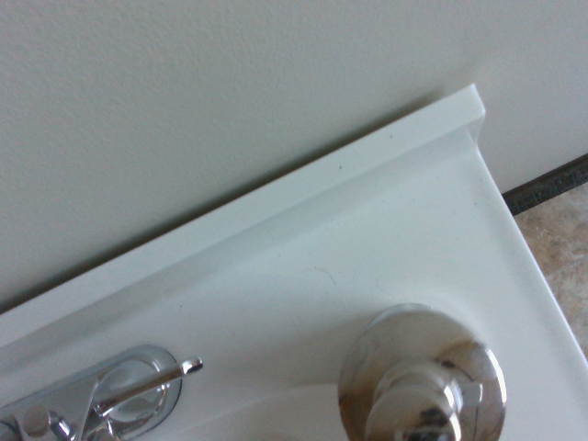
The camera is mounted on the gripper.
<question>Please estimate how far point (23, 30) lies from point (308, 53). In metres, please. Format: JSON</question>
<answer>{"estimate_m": 0.101}</answer>
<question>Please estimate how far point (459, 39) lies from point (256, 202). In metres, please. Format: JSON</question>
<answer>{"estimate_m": 0.128}</answer>
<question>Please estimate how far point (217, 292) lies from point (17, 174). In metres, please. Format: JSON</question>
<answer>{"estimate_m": 0.167}</answer>
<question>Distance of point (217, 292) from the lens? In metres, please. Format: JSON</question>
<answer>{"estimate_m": 0.356}</answer>
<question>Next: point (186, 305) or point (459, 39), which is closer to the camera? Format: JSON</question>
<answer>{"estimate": "point (459, 39)"}</answer>
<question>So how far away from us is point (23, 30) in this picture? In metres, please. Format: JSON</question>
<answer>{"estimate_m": 0.155}</answer>
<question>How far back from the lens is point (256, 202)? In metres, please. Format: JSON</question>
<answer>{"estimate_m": 0.298}</answer>
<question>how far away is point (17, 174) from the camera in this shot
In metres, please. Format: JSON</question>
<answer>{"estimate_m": 0.213}</answer>
